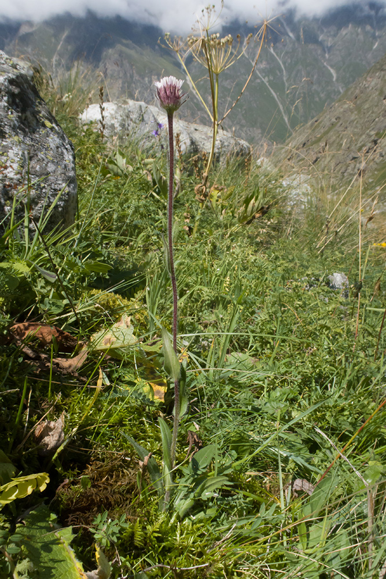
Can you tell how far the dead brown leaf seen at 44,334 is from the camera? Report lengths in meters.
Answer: Roughly 0.305 m.
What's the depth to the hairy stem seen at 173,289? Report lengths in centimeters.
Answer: Somewhere near 24.1 cm.
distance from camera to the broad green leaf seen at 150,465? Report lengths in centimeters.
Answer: That's 24.9 cm.
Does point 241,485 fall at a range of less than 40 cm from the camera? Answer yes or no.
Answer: Yes.
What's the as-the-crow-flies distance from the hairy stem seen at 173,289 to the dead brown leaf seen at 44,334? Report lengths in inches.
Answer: Around 5.1 in, point to point.
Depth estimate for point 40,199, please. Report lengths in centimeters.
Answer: Its depth is about 40.4 cm.
